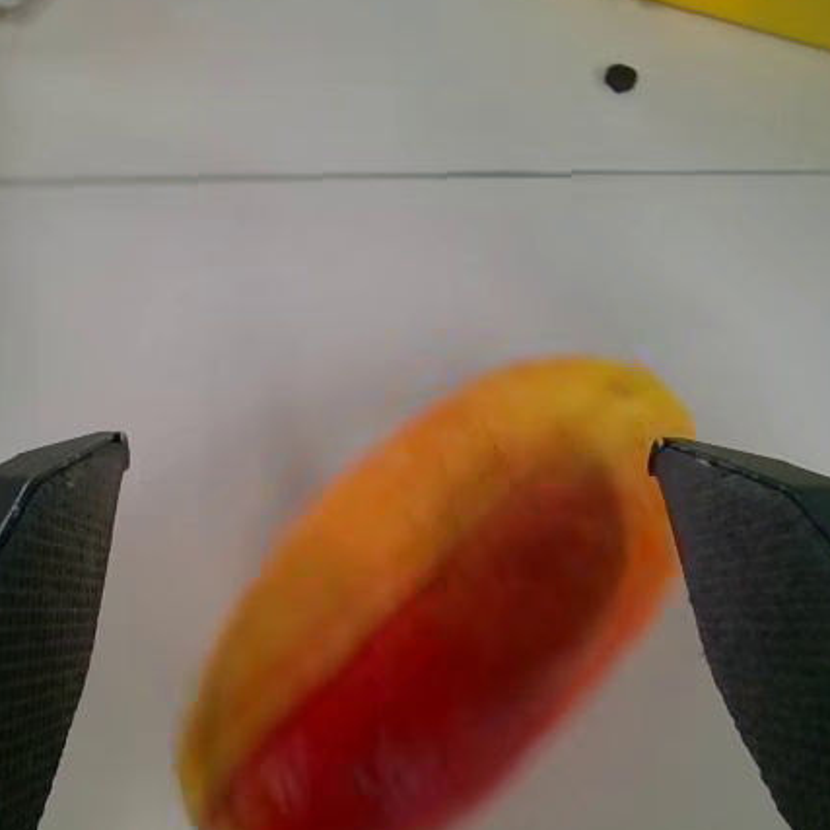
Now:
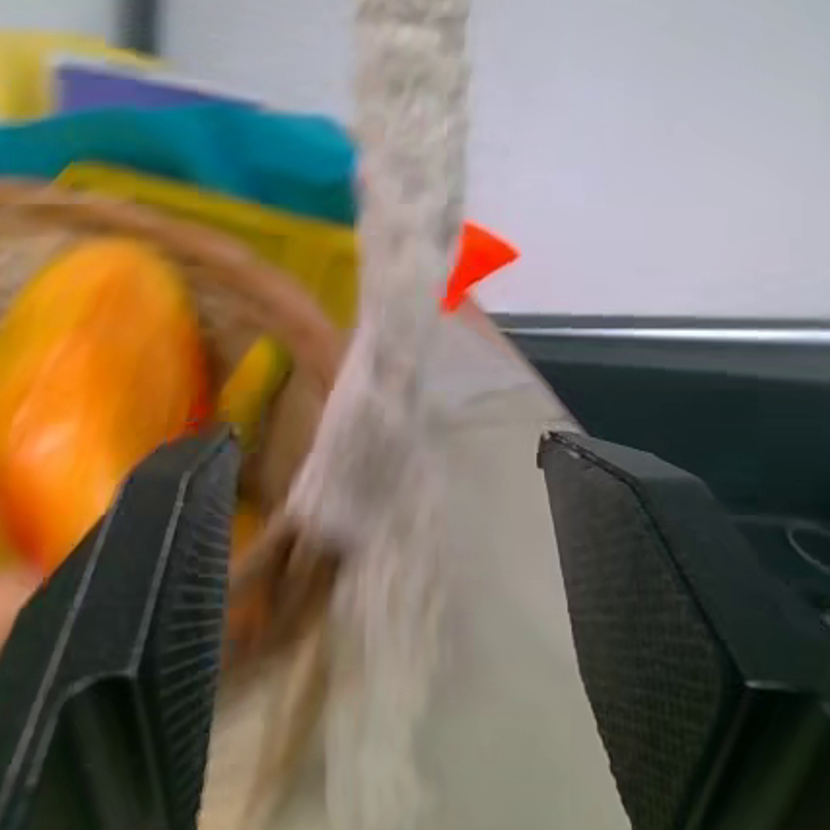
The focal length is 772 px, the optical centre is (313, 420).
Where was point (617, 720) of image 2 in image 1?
on the gripper
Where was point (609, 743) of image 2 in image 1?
on the gripper
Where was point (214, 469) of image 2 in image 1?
on the gripper
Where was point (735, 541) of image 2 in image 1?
on the gripper
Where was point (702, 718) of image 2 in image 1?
on the gripper
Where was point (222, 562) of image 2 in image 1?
on the gripper
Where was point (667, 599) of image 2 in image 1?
on the gripper
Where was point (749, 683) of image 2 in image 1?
on the gripper
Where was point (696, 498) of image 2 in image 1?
on the gripper
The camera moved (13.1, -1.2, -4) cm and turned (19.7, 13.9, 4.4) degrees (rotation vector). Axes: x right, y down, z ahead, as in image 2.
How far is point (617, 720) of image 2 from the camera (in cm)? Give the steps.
Same point in image 1: it moves with the camera, so can't triangulate
Depth by eye ≈ 7.8 cm
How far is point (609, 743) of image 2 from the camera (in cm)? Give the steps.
Same point in image 1: it moves with the camera, so can't triangulate
Depth by eye ≈ 8.1 cm
